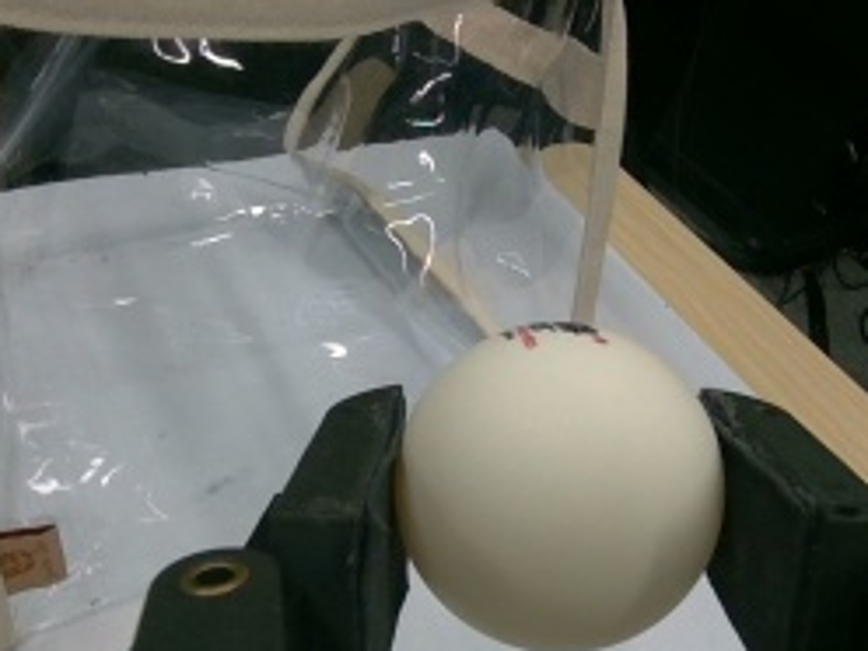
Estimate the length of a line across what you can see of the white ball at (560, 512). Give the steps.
Actual span: about 3.6 cm
Edges: (560, 327), (560, 649)
Apparent span = 649 - 327 = 322 px
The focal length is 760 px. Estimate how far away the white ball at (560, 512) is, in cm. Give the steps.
Distance from the camera = focal length * actual span / apparent span = 760 * 3.6 / 322 = 8.5 cm
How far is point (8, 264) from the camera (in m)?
0.374
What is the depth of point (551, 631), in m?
0.083
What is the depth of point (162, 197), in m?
0.424
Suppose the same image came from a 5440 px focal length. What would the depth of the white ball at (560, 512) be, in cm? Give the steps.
Distance from the camera = focal length * actual span / apparent span = 5440 * 3.6 / 322 = 60.8 cm
